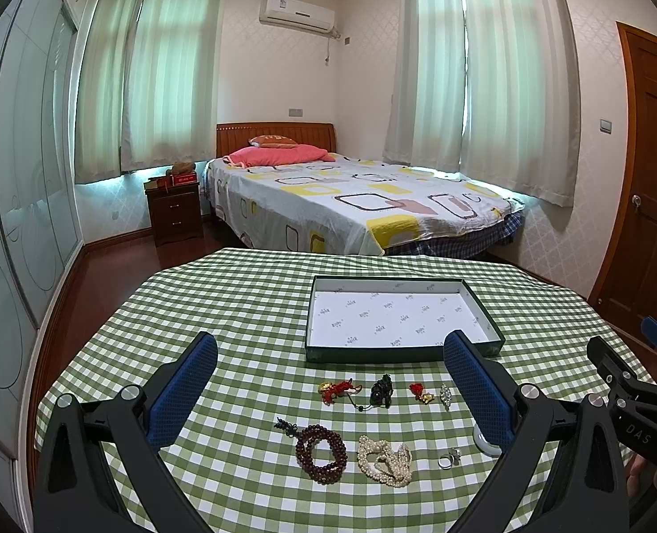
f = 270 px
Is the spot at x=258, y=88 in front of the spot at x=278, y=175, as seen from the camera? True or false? False.
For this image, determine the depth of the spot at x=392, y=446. Approximately 26 cm.
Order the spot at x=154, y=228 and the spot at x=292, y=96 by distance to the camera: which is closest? Pretty sure it's the spot at x=154, y=228.
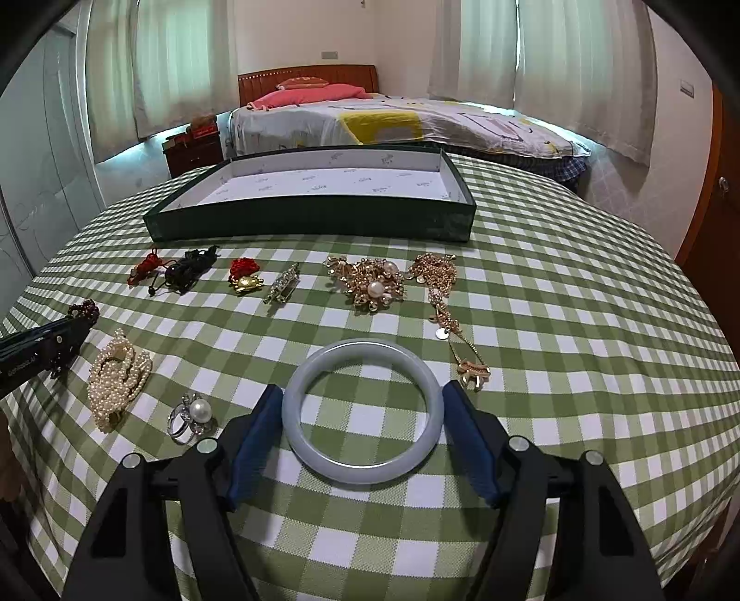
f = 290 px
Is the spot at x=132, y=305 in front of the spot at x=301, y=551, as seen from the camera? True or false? False.
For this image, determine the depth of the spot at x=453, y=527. Approximately 8 cm.
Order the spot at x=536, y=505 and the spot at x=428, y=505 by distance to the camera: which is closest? Pretty sure it's the spot at x=536, y=505.
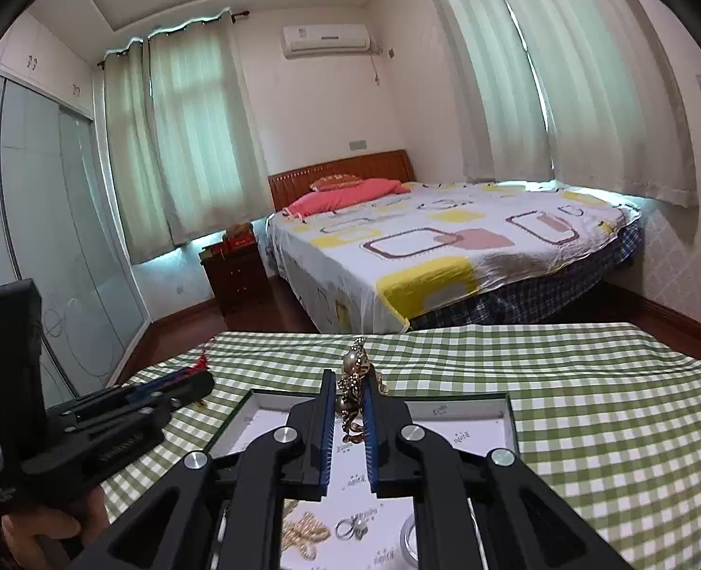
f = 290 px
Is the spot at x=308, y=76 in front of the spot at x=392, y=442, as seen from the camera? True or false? False.
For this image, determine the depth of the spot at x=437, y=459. Approximately 6 cm.
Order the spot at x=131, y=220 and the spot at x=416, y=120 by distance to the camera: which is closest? Pretty sure it's the spot at x=131, y=220.
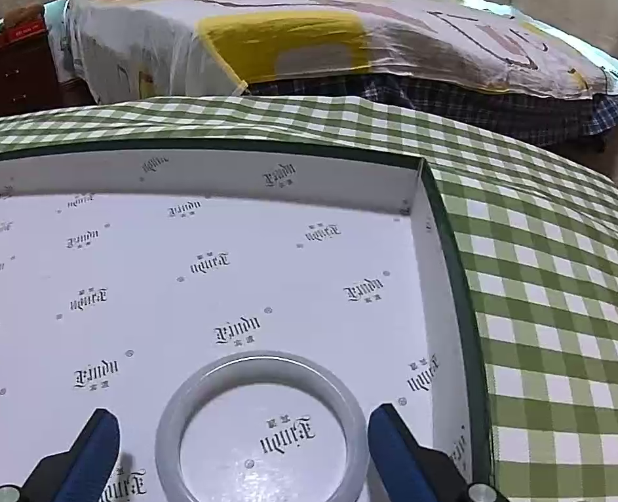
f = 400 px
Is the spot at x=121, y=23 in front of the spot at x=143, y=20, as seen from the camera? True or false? False.
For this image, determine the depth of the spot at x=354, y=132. Approximately 35 cm.
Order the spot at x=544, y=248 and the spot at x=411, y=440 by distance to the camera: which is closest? Pretty sure it's the spot at x=411, y=440.
